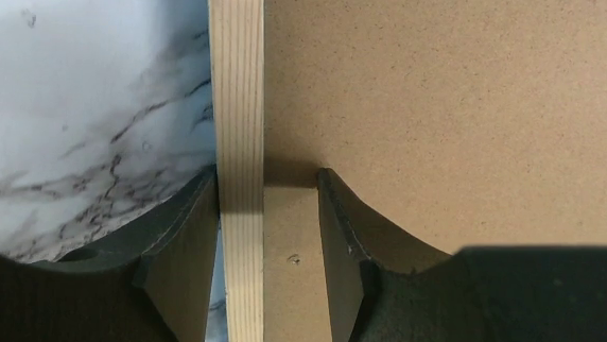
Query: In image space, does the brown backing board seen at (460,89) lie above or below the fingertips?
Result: above
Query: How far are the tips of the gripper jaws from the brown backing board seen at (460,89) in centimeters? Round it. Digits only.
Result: 7
